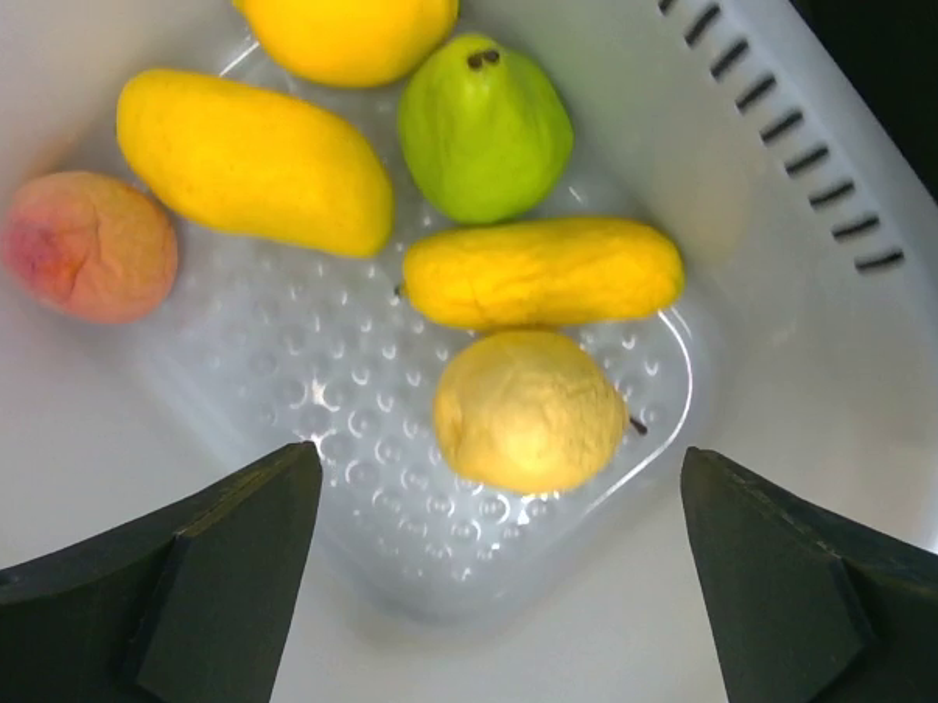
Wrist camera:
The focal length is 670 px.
Q1. Suppose the green pear stays put and the long yellow mango is blown away from it. Would the long yellow mango drift to the right in the photo?
A1. no

Q2. Held up as a printed transparency and seen from its printed side, which side of the green pear would the long yellow mango be on, right or left?
A2. left

